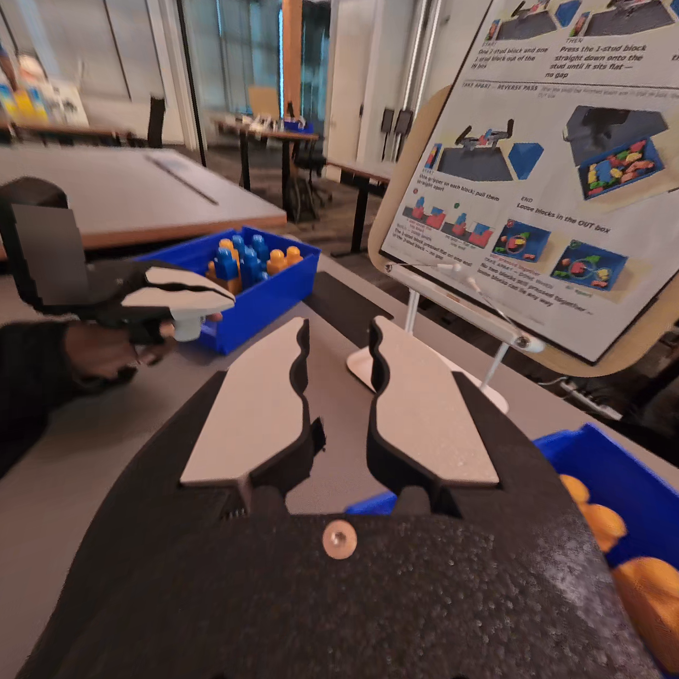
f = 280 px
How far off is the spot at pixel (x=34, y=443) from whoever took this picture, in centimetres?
That's 31.9 centimetres.

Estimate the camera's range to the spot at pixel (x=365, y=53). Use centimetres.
Looks like 430.2 centimetres.

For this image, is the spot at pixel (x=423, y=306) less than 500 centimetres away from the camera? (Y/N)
Y

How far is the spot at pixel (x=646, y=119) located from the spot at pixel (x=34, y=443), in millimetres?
Close to 669 millimetres.

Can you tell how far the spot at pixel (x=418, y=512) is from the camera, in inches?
2.2 inches, roughly.

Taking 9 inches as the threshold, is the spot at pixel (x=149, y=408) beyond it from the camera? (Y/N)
Y

